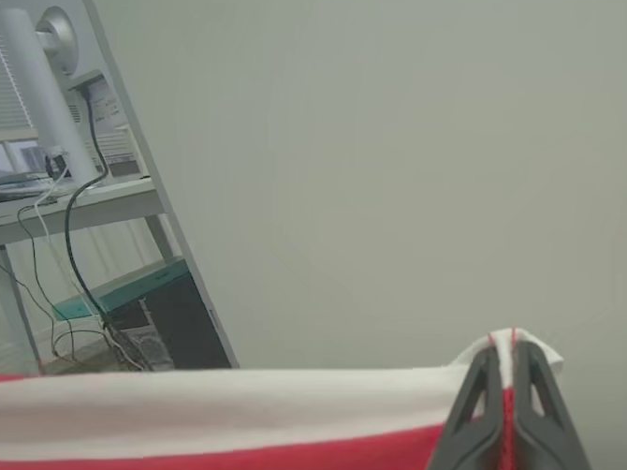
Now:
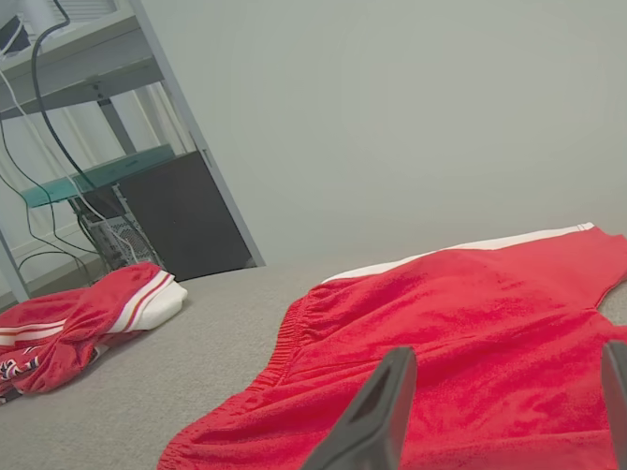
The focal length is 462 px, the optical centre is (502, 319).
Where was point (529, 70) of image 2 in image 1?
[511, 280]
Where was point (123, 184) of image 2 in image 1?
[149, 298]
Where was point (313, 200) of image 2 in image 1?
[304, 361]
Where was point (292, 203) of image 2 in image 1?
[285, 360]
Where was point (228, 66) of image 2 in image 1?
[235, 240]
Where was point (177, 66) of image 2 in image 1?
[190, 234]
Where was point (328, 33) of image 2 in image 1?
[326, 225]
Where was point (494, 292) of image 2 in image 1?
out of view
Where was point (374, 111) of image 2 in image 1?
[365, 295]
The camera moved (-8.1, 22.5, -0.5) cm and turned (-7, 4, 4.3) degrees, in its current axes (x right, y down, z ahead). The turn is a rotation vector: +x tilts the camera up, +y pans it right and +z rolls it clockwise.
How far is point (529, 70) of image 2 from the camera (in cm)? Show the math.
In image 1: (511, 280)
Lens distortion: small
Corrected for the turn = (511, 280) rotated by (7, -4, -4.3) degrees = (473, 223)
Shift in y = 223 − 70 = 153 px
Pixels from centre = 223 − 319 = -96 px
Depth = (focal length × move down − pixels from centre × move ahead) / shift = (462 × 22.5 − (-96) × (-0.5)) / 153 = (10395 − 48) / 153 = 10347 / 153 = 67.6 cm
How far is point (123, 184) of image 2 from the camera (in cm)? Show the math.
In image 1: (149, 298)
Lens distortion: too large to triangulate
Depth ≈ 122.6 cm
